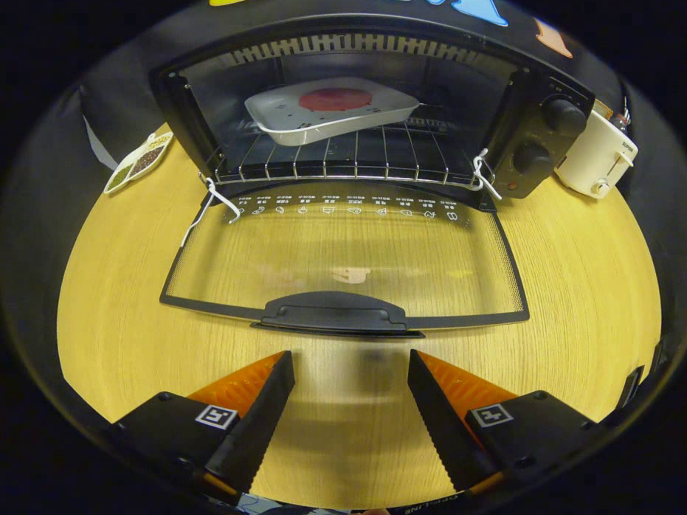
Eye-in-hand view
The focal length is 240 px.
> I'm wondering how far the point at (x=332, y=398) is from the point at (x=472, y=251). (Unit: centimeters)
17.7 centimeters
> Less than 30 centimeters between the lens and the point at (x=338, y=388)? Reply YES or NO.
YES
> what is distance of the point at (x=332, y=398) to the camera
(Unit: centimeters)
13.5 centimeters
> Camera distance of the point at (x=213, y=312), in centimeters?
15.7 centimeters
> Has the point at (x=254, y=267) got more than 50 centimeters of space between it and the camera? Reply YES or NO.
NO
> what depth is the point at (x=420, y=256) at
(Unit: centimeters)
18.7 centimeters
